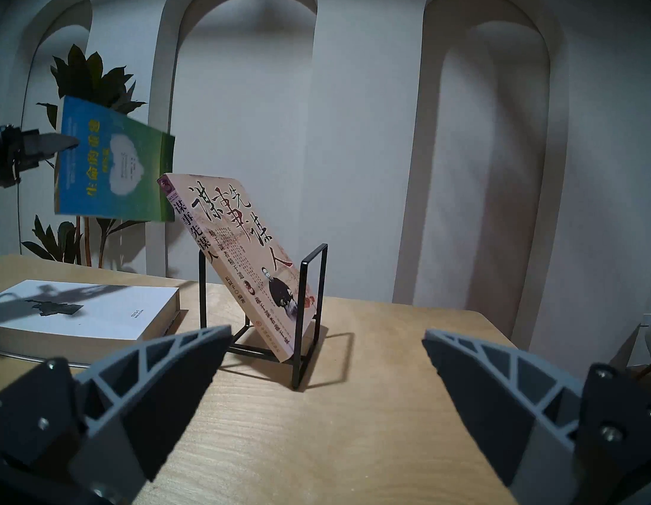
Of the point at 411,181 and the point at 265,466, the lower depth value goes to the point at 265,466.
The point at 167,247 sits 164 centimeters from the camera.
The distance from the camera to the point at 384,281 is 142 centimeters.
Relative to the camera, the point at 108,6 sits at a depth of 120 centimeters.
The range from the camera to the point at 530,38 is 131 centimeters.
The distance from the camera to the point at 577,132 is 121 centimeters.
